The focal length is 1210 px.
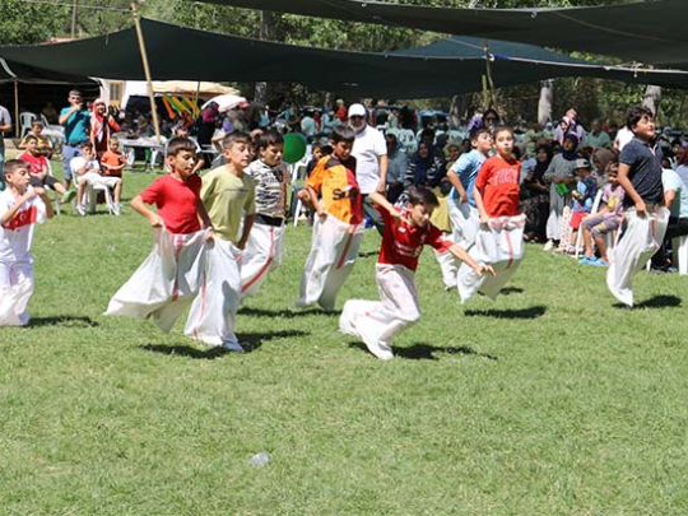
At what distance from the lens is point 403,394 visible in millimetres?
7777

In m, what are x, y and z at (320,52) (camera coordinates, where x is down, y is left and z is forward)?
(-3.81, 0.44, 22.57)

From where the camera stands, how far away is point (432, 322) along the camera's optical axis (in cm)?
1054

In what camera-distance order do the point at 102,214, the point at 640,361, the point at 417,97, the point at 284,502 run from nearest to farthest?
1. the point at 284,502
2. the point at 640,361
3. the point at 102,214
4. the point at 417,97

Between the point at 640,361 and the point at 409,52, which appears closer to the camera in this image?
the point at 640,361

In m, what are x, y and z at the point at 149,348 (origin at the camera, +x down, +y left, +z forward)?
(0.67, 1.44, 9.07)

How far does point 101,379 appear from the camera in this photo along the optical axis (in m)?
8.03

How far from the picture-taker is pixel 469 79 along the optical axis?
25.8 metres

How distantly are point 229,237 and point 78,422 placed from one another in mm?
2661

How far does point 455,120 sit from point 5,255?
29620mm

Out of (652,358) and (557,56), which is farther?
(557,56)

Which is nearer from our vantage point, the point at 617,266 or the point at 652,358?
the point at 652,358

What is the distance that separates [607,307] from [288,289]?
3.17 metres

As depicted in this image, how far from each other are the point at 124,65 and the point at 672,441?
1955 centimetres

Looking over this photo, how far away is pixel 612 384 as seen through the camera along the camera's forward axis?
8.30 metres

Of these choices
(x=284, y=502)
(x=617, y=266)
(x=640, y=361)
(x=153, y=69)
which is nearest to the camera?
(x=284, y=502)

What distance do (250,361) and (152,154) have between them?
22.6 m

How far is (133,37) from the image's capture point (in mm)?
22174

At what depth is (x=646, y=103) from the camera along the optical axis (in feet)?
104

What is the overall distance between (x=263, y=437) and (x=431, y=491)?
1.22 meters

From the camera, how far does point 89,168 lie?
1951 cm

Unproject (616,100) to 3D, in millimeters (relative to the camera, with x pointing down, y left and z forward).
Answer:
(-6481, -11155, 49496)

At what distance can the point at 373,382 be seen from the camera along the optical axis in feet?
26.5
